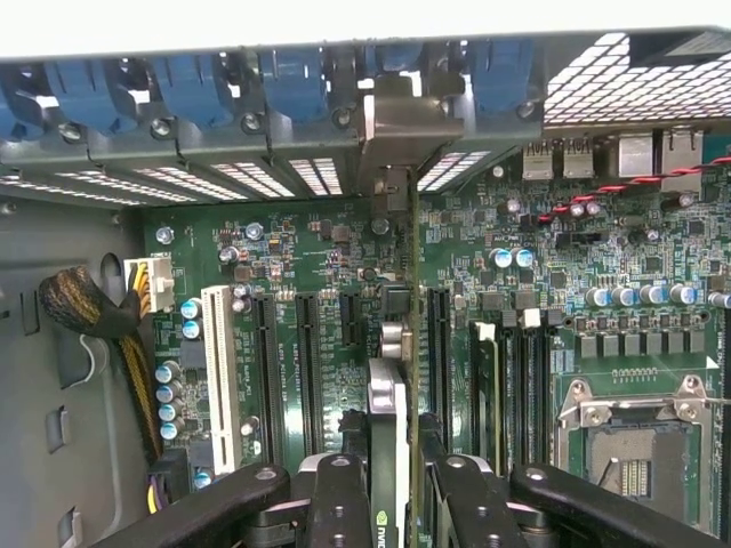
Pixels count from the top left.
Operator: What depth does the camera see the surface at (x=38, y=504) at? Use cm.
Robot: Approx. 14.6 cm
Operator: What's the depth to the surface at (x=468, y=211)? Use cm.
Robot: Approx. 21.0 cm
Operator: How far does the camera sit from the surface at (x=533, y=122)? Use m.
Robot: Approx. 0.101 m
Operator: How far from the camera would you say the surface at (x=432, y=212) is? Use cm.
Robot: Approx. 21.0 cm
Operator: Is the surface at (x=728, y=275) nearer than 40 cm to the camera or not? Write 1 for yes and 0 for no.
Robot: 1
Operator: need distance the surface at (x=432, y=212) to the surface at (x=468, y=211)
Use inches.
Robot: Approx. 0.7 in
